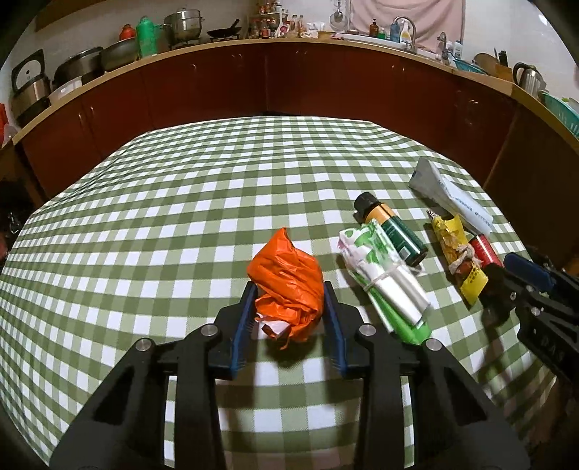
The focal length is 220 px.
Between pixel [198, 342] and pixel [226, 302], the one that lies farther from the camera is pixel [226, 302].
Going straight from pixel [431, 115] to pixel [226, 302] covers 1.68m.
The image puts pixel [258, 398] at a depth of 0.10m.
